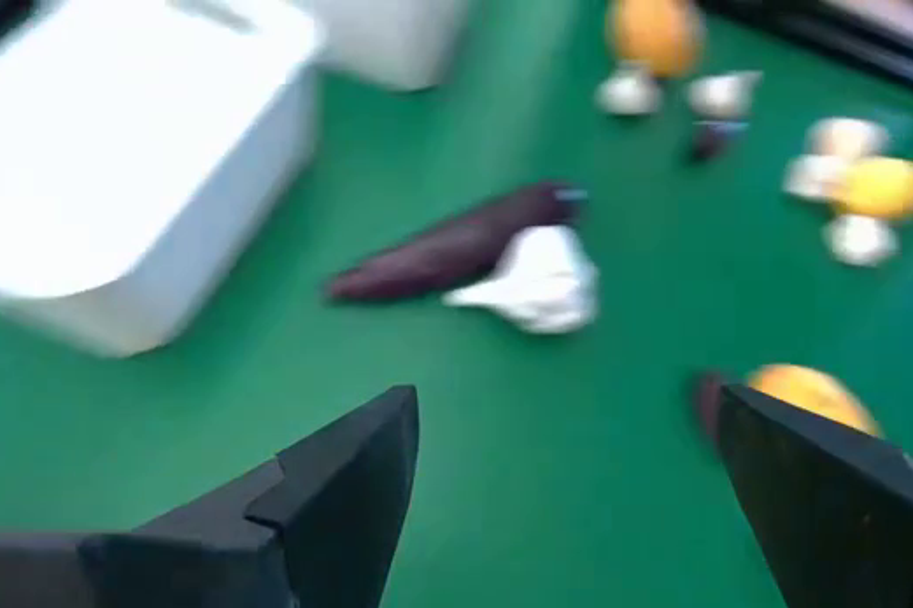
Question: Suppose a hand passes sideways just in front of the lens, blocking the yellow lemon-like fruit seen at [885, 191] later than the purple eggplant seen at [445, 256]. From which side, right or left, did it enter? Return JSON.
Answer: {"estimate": "left"}

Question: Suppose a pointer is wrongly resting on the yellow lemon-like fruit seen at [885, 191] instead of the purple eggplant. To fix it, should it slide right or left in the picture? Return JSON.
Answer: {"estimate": "left"}

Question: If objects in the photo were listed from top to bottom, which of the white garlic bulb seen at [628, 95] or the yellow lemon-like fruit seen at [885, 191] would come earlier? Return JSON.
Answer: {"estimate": "the white garlic bulb"}

